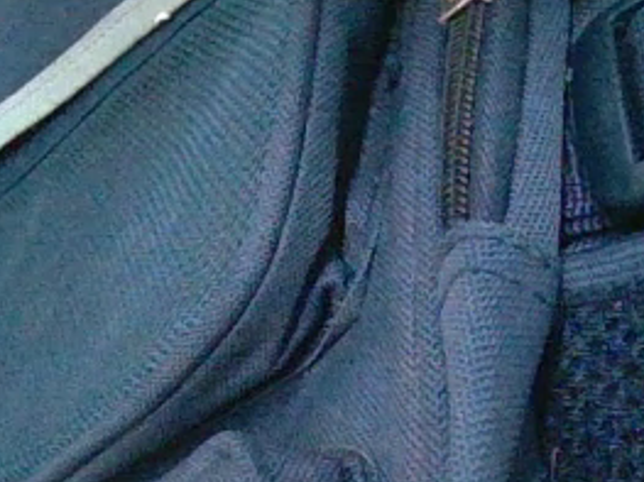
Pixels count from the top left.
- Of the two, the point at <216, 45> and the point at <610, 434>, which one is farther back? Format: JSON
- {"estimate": "point at <216, 45>"}
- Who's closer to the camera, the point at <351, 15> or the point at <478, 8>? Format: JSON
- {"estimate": "point at <478, 8>"}
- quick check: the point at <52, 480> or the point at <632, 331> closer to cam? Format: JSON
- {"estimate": "point at <632, 331>"}
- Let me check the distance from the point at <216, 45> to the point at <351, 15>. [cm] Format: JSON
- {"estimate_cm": 3.0}
